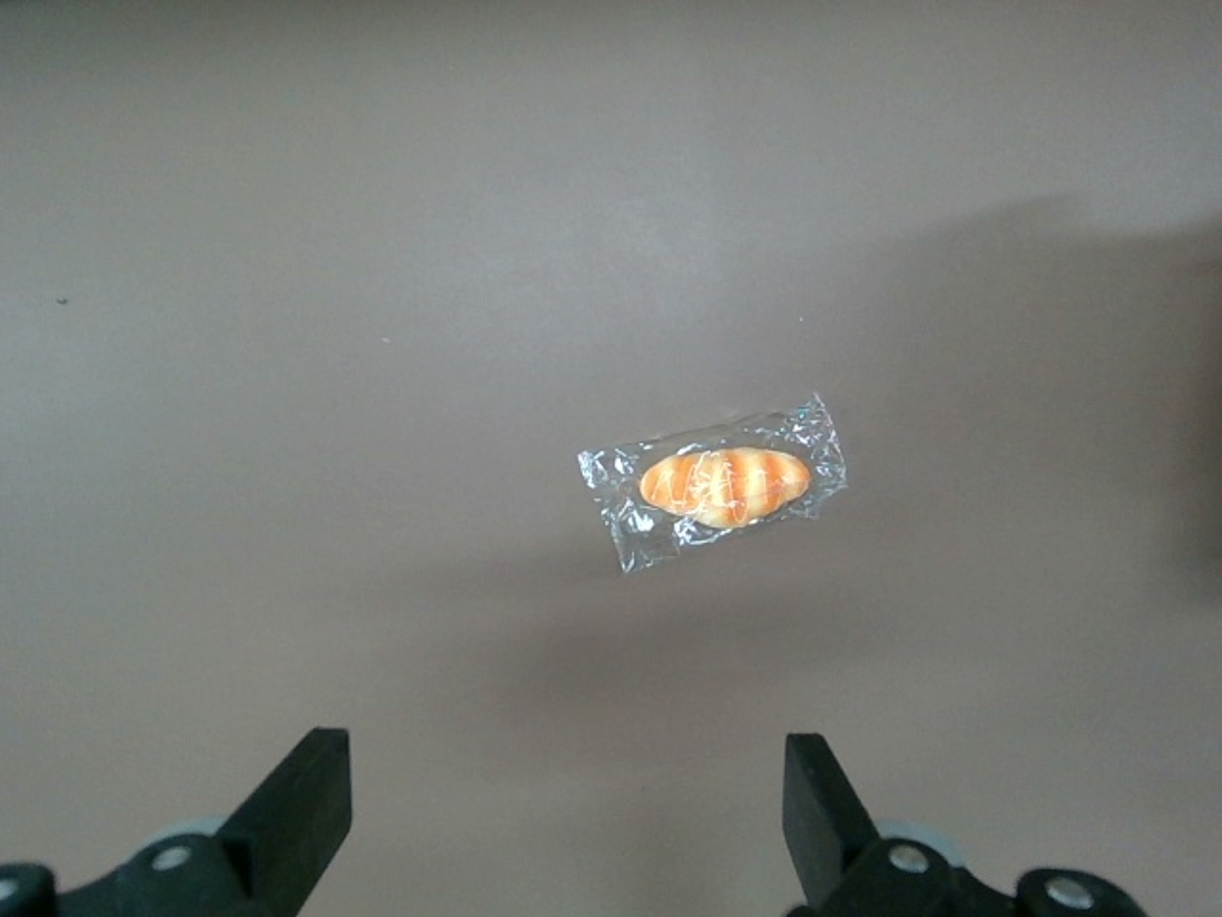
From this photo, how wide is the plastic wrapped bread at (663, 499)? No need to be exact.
86 mm
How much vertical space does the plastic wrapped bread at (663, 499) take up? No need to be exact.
23 mm
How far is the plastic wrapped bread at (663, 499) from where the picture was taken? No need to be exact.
600 mm
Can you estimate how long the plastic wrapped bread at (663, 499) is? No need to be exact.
200 mm
